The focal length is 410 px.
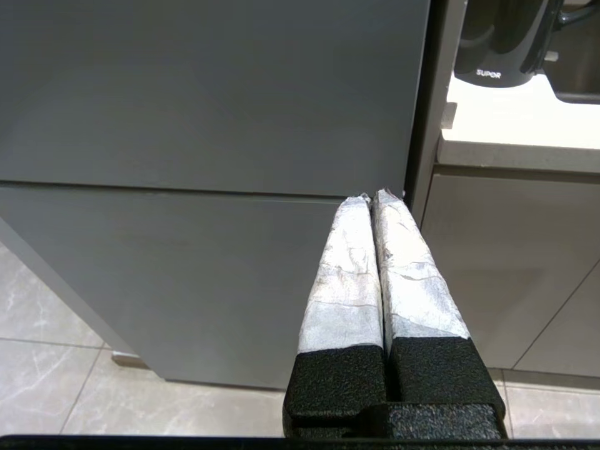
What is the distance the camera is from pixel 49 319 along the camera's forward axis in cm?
136.3

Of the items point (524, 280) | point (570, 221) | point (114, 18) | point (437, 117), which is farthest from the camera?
point (524, 280)

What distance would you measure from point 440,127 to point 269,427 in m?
0.916

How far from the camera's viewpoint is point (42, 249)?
710mm

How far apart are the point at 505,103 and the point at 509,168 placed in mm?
94

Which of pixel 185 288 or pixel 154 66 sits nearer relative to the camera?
pixel 154 66

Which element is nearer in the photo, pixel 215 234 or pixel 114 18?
pixel 114 18

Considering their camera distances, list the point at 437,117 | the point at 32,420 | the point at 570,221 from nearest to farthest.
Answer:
the point at 437,117 → the point at 570,221 → the point at 32,420

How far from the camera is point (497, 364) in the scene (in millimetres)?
1030

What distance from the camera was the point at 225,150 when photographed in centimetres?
48.4

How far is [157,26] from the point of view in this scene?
1.253 feet

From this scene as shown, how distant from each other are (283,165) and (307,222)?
104 millimetres

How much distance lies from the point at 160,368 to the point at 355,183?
872 mm

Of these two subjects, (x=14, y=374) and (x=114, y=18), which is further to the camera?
(x=14, y=374)

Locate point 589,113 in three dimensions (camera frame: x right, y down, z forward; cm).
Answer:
(39.9, -15.5, 52.7)

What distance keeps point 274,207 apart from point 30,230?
0.412 metres

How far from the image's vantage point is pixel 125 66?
41.9cm

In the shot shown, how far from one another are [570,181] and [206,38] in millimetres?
507

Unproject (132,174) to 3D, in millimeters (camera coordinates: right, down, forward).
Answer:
(-213, -64, 536)

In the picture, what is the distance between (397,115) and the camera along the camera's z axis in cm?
41.8

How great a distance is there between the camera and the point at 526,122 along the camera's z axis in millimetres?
524

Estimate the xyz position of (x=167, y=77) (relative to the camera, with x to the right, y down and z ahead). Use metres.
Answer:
(-0.132, -0.148, 0.422)

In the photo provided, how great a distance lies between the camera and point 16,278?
1485 mm
